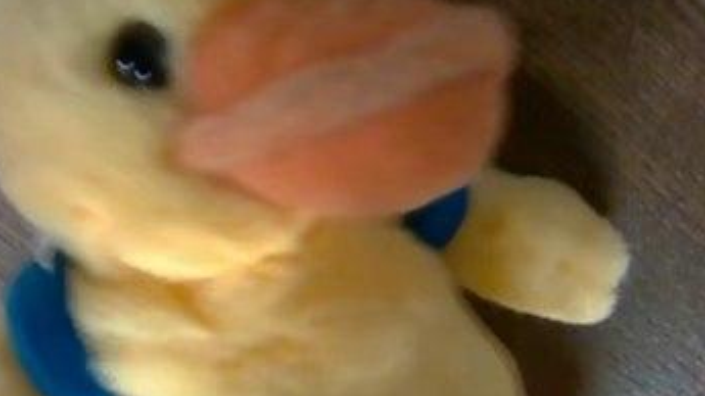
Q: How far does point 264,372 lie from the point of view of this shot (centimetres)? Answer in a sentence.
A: The range from the camera to point 264,372 is 7.8 centimeters.
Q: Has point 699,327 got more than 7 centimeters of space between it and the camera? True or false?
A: true
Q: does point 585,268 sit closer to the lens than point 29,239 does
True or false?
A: true
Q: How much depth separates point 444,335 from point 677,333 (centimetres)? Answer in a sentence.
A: Point 677,333 is more remote from the camera than point 444,335 by 4.2 centimeters.
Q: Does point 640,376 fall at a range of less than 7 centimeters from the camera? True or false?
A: false
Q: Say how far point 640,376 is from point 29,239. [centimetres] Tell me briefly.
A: Straight-line distance, point 640,376 to point 29,239: 12.9 centimeters.
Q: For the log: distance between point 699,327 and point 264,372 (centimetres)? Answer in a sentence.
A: A straight line from point 699,327 to point 264,372 would be 9.1 centimeters long.
